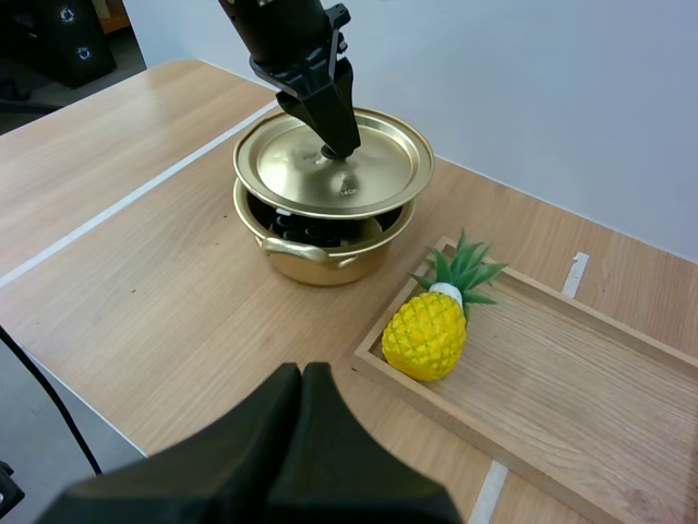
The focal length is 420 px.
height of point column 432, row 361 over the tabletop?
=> It's 0.057 m up.
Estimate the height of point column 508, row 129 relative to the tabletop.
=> Its height is 0.068 m.
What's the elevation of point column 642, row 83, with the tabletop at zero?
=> It's 0.154 m up.
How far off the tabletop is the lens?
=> It's 0.325 m up.
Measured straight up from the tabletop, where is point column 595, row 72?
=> Its height is 0.151 m.
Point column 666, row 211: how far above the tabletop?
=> It's 0.044 m up.
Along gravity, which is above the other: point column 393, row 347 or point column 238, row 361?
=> It's point column 393, row 347.
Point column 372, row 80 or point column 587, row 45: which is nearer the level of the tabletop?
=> Point column 372, row 80 is lower.
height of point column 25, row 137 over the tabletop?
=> It's 0.000 m up.
